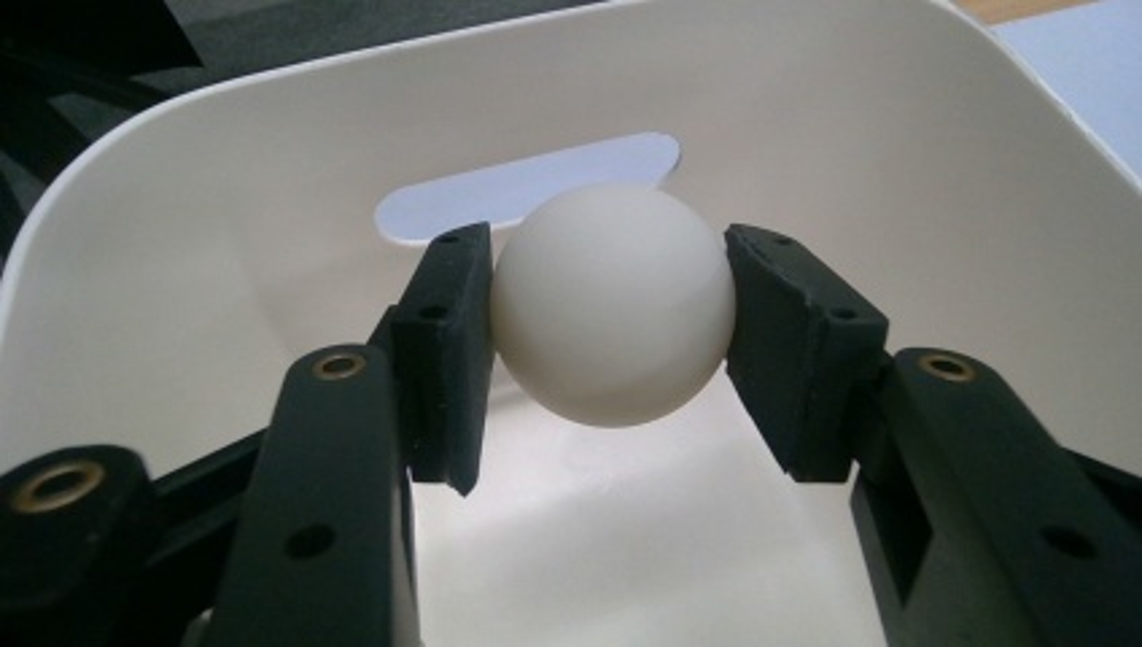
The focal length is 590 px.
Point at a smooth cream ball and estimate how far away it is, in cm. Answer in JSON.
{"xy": [612, 279], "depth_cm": 10.0}
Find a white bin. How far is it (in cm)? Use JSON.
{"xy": [879, 141], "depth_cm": 13.8}
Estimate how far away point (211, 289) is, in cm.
13.4
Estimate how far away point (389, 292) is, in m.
0.171
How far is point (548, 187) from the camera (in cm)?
27.1
